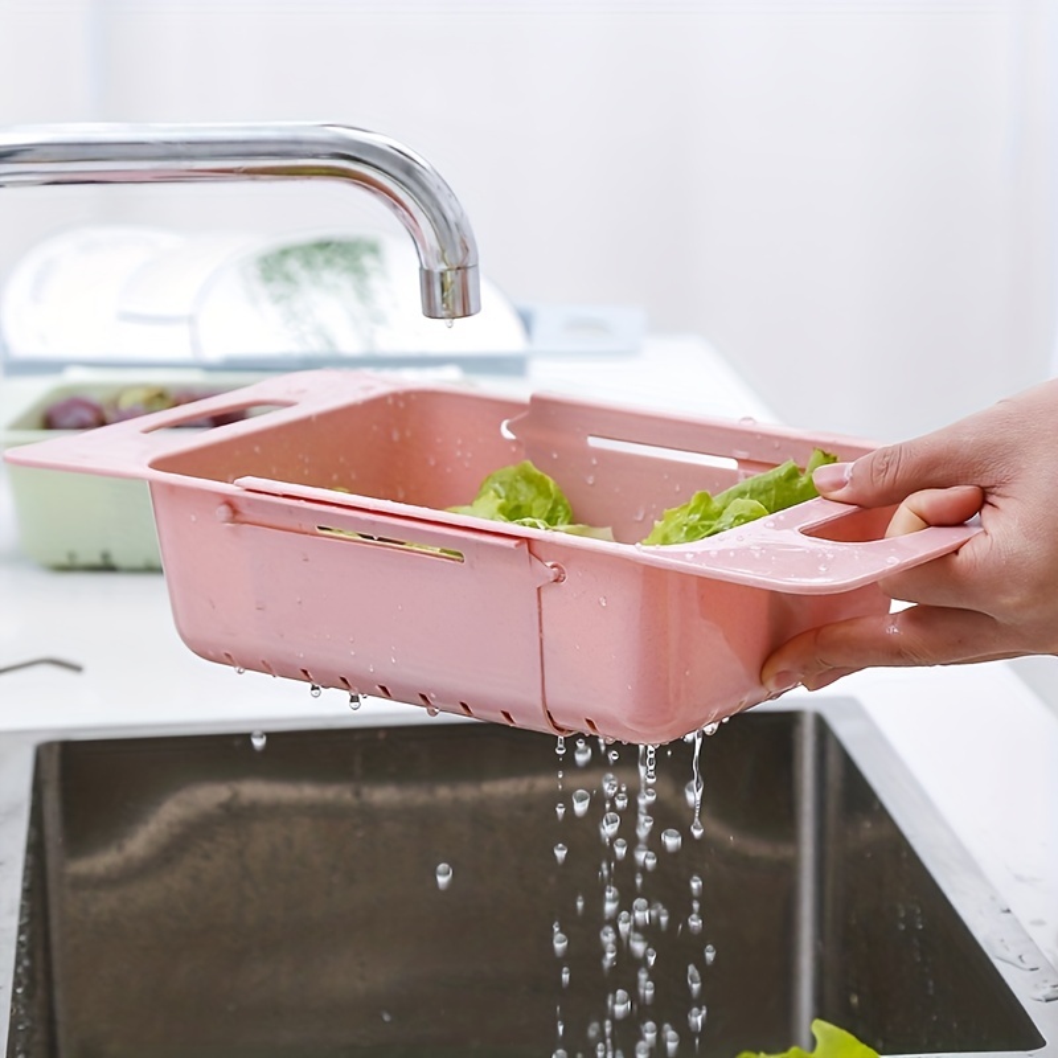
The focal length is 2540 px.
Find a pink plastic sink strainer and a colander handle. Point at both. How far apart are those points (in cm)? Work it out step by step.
Pink plastic sink strainer: at (475, 589), depth ~ 80.0 cm
Colander handle: at (812, 553), depth ~ 74.5 cm
Offset in the image plane ~ 10.1 cm
Depth offset = 80.0 - 74.5 = 5.5 cm
Straight-line distance = sqrt(offset in the image plane**2 + depth offset**2) = sqrt(10.1**2 + 5.5**2) = 11.5 cm
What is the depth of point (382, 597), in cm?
82.1
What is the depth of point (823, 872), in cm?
112.2
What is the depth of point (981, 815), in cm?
106.9
